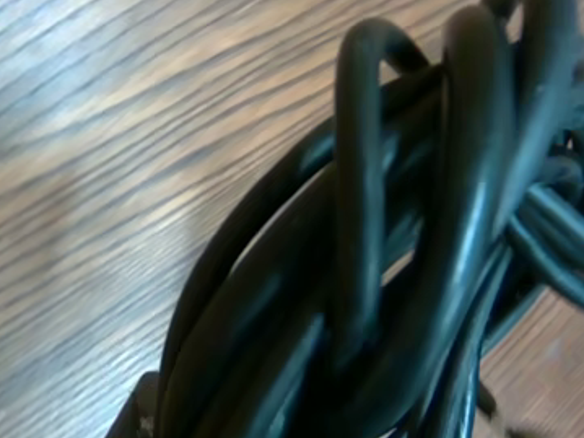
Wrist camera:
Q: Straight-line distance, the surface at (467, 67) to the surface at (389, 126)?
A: roughly 1.3 cm
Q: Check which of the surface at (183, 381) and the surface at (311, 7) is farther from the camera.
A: the surface at (311, 7)
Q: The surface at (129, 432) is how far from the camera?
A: roughly 6.8 cm
